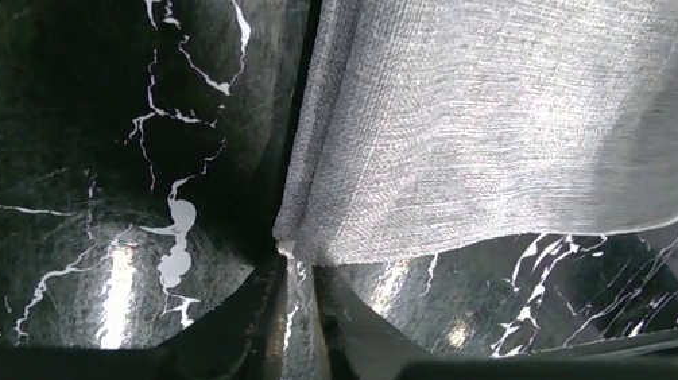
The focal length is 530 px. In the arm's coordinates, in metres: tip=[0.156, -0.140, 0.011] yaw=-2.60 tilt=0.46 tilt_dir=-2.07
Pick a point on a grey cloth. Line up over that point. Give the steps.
Grey cloth: pixel (523, 66)
Spot straight below the gripper: (292, 257)
Offset right in the image ≈ 0.062 m
Offset up in the image ≈ 0.051 m
Image right, in the arm's axes = (cos(yaw), sin(yaw)) = (cos(-2.60), sin(-2.60)) = (-0.857, -0.516)
Image up, in the arm's axes = (-sin(yaw), cos(yaw)) = (0.516, -0.857)
Move = offset right · image right + offset up · image up = 0.062 · (-0.857, -0.516) + 0.051 · (0.516, -0.857) = (-0.027, -0.076) m
New position = tip + move = (0.156, -0.140) + (-0.027, -0.076) = (0.129, -0.216) m
Length of the move = √((-0.027)² + (-0.076)²) = 0.081 m
Lined up before moving (within 0.02 m)? 0.081 ≥ 0.02, so no
